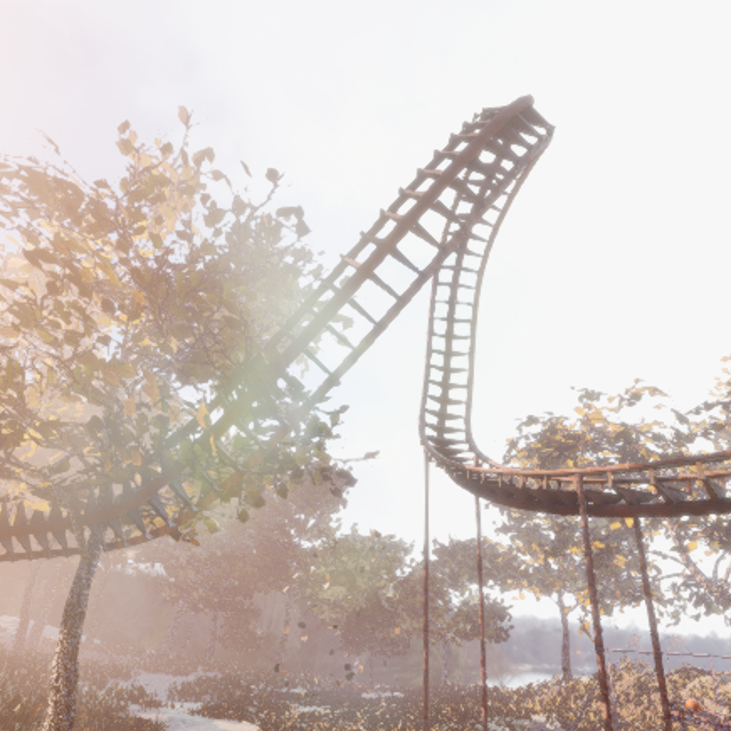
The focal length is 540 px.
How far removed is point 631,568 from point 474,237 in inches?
2476

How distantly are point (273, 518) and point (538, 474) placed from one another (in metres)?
60.1

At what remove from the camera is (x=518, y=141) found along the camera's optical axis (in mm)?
16160

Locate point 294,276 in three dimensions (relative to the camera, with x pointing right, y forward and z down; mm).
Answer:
(-2447, 18600, -3009)

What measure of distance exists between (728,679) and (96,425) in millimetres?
51787

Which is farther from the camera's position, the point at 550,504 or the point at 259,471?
the point at 259,471

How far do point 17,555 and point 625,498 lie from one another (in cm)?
1981

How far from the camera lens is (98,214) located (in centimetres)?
1540

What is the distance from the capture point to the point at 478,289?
2621 centimetres

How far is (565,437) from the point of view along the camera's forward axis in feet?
149

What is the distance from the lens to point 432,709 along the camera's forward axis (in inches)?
1429

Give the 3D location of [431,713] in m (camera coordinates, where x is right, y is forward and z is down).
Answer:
(4.35, 34.85, 23.32)

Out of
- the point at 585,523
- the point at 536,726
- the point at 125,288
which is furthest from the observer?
the point at 536,726

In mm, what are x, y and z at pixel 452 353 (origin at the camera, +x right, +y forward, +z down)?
(4281, 26713, -514)

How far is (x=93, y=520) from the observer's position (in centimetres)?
1563

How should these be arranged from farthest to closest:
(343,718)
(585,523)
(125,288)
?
(343,718) → (125,288) → (585,523)

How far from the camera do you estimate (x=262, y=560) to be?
64.6 meters

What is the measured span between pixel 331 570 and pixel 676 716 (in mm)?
54433

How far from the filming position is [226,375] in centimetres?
1432

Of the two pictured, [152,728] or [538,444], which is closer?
[152,728]

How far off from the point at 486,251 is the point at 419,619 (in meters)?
57.9

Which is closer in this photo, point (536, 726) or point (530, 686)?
point (536, 726)

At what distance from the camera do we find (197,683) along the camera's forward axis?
4774 cm
